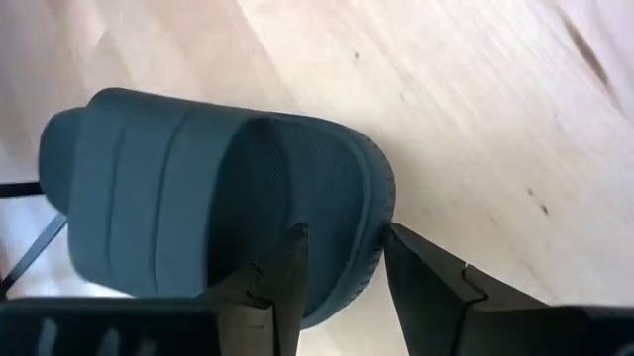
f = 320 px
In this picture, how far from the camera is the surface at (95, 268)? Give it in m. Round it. I'd say 0.14 m.
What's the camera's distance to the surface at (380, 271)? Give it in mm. Looks like 145 mm.
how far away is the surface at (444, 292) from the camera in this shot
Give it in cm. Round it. Approximately 6 cm.
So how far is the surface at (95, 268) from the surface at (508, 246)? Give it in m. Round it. Close to 0.17 m.
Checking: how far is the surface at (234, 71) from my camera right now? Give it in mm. Its depth is about 178 mm.
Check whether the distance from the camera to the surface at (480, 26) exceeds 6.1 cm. Yes
